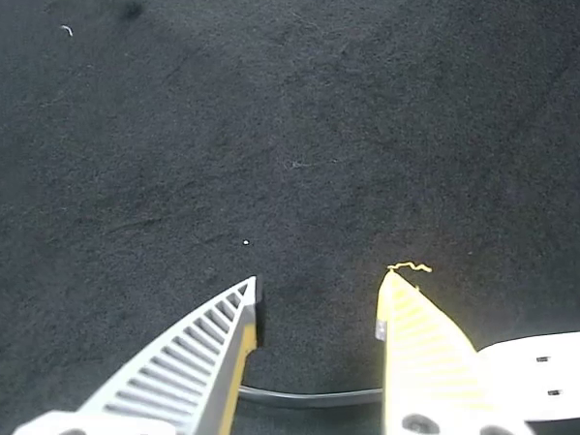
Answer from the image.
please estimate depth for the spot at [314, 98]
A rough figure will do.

24 centimetres

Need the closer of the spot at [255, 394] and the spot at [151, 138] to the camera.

the spot at [255, 394]

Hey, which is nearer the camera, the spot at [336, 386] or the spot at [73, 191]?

the spot at [336, 386]

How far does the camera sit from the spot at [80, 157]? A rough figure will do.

22 centimetres

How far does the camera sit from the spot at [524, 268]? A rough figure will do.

21 centimetres

